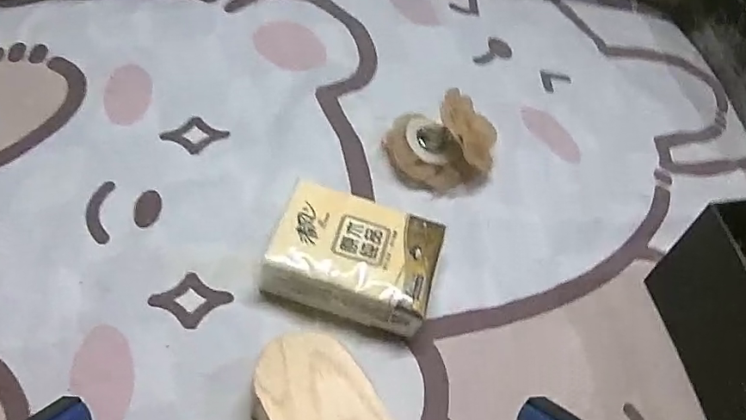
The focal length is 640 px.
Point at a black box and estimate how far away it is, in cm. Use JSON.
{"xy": [737, 361], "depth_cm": 25.5}
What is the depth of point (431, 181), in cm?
33.3
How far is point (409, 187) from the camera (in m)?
0.337
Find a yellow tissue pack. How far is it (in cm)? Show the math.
Position in the image: (360, 261)
Edges: (274, 233), (432, 283)
Size in the image = sqrt((432 - 274)^2 + (283 - 233)^2) = 166 px
True size ≈ 7.2 cm
Depth = focal length * true size / size in the image = 640 * 7.2 / 166 = 27.8 cm
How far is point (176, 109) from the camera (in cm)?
35.0
